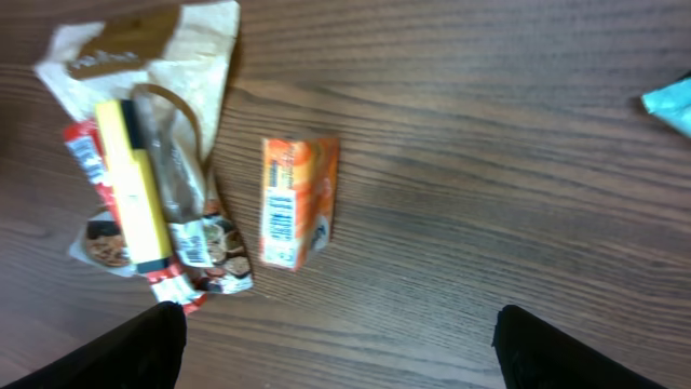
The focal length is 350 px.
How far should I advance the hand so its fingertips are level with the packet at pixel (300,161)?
10.2 cm from the fingertips.
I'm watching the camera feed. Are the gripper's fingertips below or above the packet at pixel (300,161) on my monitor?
In the picture, the gripper's fingertips are below the packet at pixel (300,161).
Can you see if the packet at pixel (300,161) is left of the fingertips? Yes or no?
Yes
